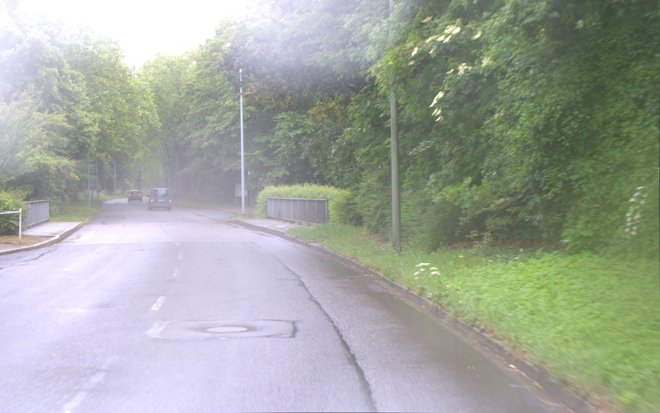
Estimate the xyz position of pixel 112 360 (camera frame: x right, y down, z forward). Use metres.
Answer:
(-1.94, 1.41, 10.63)

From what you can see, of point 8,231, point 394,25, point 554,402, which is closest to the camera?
point 554,402

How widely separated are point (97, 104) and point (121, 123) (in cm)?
514

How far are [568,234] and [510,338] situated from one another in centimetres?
666

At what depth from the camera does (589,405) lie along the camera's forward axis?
806 cm

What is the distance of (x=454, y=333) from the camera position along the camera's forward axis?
12908 millimetres

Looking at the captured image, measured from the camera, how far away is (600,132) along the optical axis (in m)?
16.7

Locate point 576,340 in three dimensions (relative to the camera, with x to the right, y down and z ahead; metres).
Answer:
(2.06, 1.14, 9.76)

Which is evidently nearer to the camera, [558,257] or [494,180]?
[558,257]

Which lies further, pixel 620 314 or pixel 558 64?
pixel 558 64

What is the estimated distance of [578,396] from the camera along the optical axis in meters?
8.33

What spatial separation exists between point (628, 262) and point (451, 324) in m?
2.67

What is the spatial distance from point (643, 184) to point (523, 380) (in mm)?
6532

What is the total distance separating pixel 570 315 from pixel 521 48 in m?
6.51

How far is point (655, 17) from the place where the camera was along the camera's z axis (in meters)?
16.6

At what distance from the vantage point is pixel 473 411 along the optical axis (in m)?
8.36

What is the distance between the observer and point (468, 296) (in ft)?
46.1

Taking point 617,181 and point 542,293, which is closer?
point 542,293

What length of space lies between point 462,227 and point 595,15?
7105 millimetres

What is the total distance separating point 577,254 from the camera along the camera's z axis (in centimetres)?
1724

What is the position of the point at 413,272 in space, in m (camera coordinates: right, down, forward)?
(1.29, 1.05, 17.86)

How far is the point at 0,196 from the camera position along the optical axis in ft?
114

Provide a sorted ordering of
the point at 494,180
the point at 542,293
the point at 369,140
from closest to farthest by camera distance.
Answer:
the point at 542,293 < the point at 494,180 < the point at 369,140
